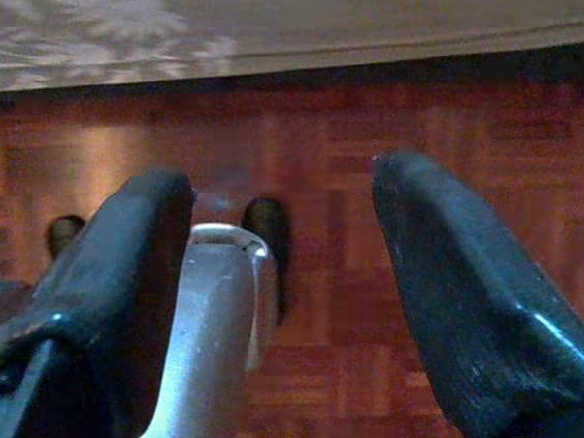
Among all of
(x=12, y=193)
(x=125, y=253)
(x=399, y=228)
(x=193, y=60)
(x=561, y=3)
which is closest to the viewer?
(x=125, y=253)

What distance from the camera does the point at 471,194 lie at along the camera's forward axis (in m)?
0.072

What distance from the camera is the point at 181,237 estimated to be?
9.0 centimetres

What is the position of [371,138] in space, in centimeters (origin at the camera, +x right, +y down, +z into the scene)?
(12.7, -13.1, 67.9)

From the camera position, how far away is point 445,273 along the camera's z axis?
0.223 ft

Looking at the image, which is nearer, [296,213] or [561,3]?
[561,3]

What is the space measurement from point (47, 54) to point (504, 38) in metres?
0.464

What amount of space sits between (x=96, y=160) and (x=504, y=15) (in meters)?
0.592

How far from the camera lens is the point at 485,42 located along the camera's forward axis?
1.404 ft

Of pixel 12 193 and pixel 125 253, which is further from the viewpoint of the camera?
pixel 12 193

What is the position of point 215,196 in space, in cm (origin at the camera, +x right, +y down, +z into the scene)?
(-12.7, -3.7, 68.5)

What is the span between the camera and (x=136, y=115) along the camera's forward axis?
0.660 meters

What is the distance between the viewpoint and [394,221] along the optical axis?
9.0 centimetres

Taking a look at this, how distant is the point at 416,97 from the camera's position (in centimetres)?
67.1

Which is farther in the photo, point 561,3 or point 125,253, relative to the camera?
point 561,3

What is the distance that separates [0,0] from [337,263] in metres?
0.555

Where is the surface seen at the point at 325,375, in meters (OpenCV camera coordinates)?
(0.057, 0.273, 0.744)

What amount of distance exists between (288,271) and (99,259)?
25.88 inches

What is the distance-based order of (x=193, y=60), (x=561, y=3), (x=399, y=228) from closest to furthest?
(x=399, y=228)
(x=561, y=3)
(x=193, y=60)

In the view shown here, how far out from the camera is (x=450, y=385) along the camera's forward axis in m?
0.068

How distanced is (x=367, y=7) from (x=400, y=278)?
1.077 ft

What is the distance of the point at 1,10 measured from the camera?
13.00 inches

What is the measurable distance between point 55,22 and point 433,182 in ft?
1.312
